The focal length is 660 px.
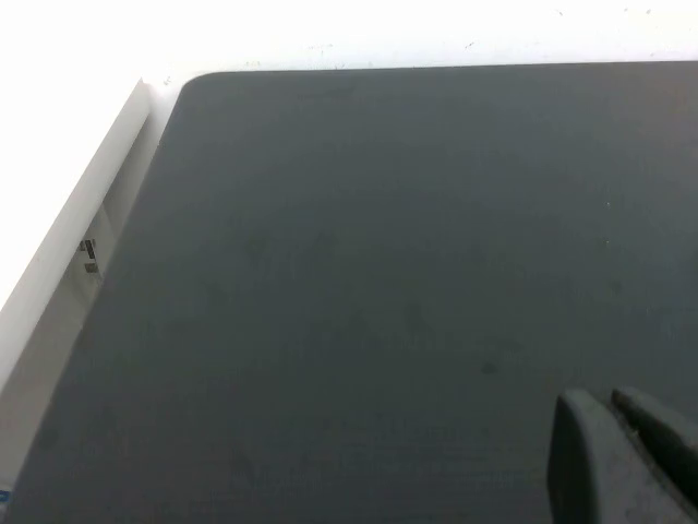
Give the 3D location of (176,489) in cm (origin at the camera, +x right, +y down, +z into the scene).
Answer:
(-6.2, 8.0, 24.3)

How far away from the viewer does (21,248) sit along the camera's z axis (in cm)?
35.5

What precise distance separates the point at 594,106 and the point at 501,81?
71mm

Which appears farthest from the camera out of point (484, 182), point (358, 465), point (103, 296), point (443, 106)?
point (443, 106)

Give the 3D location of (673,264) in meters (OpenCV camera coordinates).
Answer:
(0.162, -0.003, 0.327)

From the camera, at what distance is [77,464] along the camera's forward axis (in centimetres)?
25.2

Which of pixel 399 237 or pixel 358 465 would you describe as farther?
pixel 399 237

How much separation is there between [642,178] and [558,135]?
0.06m

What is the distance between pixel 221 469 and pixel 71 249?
0.20 metres

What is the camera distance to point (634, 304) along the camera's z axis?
0.31 metres

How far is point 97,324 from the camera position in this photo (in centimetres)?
30.8

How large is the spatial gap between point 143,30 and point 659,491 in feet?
1.67

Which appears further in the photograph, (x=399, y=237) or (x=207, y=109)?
(x=207, y=109)

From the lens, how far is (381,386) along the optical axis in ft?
0.90

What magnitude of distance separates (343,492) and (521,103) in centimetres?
31.9

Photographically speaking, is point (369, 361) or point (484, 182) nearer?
point (369, 361)

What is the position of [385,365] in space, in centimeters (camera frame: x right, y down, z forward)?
(1.8, 4.1, 28.4)

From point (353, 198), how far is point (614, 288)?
147mm

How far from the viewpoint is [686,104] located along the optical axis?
451 mm

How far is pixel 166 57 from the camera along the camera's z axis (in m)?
0.51

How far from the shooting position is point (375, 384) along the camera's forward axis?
27.6 centimetres

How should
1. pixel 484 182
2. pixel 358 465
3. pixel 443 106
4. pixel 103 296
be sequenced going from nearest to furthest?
pixel 358 465 < pixel 103 296 < pixel 484 182 < pixel 443 106

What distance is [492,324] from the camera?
300mm
